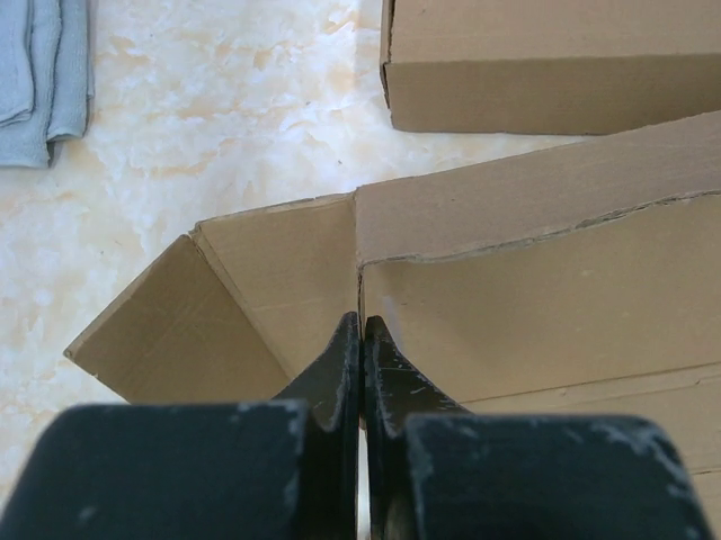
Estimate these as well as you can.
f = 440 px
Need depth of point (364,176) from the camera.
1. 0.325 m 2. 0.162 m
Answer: 1
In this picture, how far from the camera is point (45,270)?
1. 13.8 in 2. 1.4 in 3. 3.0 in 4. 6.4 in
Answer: 1
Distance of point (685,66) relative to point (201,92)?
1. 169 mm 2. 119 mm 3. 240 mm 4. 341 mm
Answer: 4
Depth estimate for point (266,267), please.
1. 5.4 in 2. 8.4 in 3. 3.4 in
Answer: 2
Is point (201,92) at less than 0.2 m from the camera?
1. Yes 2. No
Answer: 2
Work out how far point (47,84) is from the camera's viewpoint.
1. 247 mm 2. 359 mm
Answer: 2
